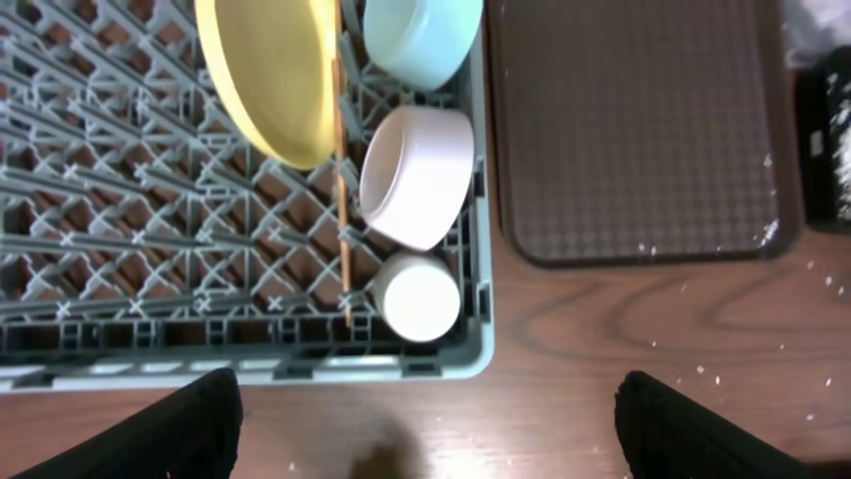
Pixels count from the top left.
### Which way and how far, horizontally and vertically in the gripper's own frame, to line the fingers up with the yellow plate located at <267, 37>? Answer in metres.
Go 0.123 metres to the left and 0.067 metres up.

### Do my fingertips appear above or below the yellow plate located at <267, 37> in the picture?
The fingertips appear below the yellow plate located at <267, 37> in the picture.

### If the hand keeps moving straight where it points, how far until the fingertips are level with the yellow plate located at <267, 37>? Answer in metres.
0.291 metres more.

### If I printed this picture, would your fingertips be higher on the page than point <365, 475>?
Yes.

